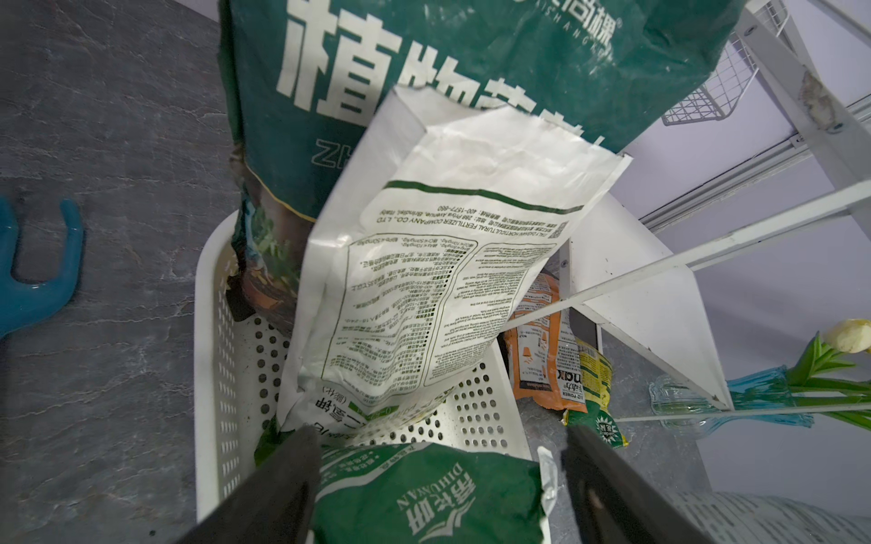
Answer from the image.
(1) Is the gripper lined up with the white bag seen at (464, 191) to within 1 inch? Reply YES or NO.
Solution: NO
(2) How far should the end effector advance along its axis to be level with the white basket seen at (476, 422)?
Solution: 15.6 centimetres
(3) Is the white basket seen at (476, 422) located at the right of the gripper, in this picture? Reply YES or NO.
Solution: YES
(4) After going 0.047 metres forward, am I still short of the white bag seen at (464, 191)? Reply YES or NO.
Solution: YES
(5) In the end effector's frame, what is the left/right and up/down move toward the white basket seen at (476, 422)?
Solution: right 3.9 centimetres / down 19.2 centimetres
